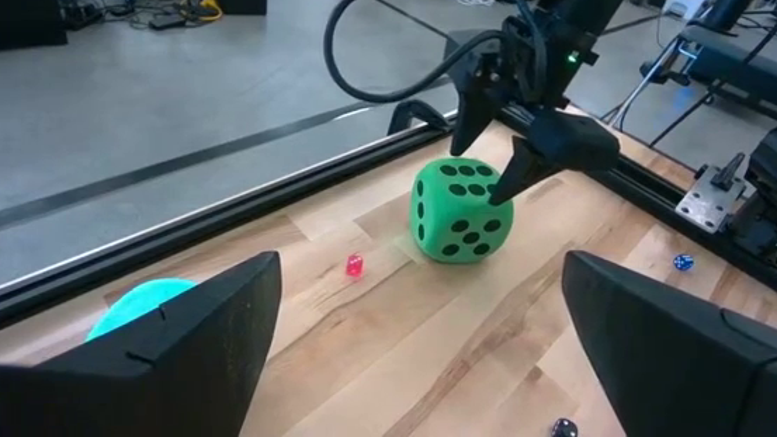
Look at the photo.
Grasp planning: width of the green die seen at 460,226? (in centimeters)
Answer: 10.0
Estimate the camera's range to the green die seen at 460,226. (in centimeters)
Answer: 42.5
